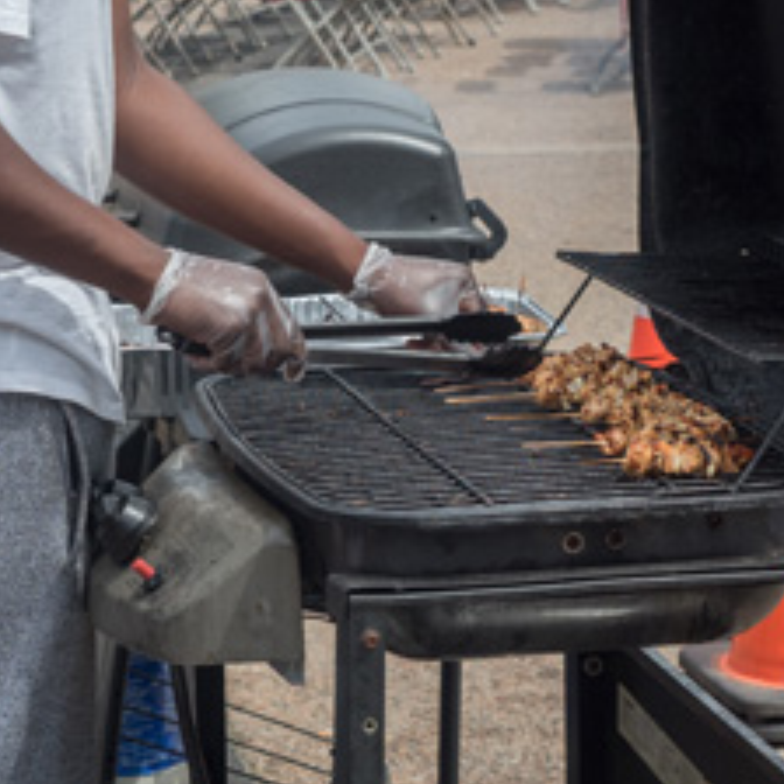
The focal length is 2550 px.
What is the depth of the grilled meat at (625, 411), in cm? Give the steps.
Opposite edges: (544, 355), (733, 477)
Physical size ≈ 22.7 cm
Size in pixels = √((733 - 544)² + (477 - 355)²) = 225 px
Distance = focal length × physical size / size in pixels = 2550 × 22.7 / 225 = 257.3 cm
